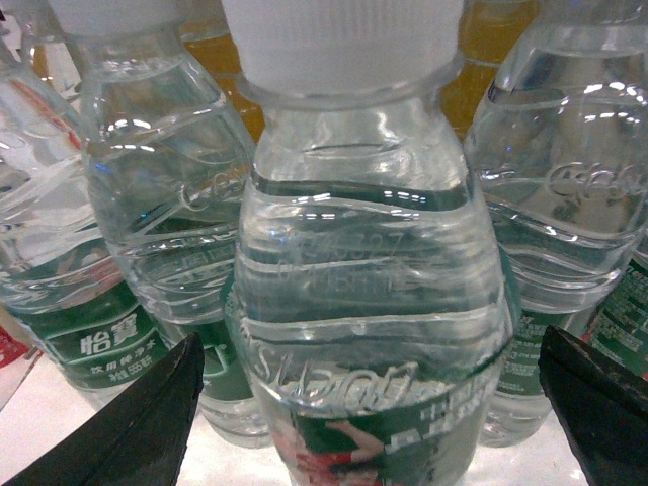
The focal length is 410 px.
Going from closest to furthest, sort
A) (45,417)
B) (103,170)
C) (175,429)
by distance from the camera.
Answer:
(175,429)
(103,170)
(45,417)

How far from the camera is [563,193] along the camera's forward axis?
0.111m

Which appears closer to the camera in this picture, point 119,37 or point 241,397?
point 119,37

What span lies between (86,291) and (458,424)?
0.467 feet

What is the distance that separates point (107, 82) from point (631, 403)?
0.460 ft

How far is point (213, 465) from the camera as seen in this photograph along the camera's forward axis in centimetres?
22.1

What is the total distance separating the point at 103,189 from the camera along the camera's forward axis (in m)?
0.118

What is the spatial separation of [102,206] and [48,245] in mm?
44

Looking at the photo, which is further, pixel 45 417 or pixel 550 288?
pixel 45 417

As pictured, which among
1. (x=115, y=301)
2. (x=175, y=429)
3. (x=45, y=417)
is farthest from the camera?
(x=45, y=417)

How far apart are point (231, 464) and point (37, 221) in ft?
0.516

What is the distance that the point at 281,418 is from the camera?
0.089 metres

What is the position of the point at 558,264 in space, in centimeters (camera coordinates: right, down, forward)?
(6.7, 0.4, 11.9)

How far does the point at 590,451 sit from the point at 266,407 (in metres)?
0.070

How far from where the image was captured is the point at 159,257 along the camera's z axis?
0.127m

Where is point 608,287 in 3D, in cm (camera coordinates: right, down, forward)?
(9.0, 1.1, 13.1)

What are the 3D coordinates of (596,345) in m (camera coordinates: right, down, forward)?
(0.118, 0.042, 0.179)

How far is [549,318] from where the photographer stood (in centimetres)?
13.9

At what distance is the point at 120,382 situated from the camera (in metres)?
0.187

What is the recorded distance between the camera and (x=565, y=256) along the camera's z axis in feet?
0.384

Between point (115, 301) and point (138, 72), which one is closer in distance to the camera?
point (138, 72)

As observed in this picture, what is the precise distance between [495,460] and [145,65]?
0.228m

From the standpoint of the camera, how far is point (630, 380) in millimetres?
77
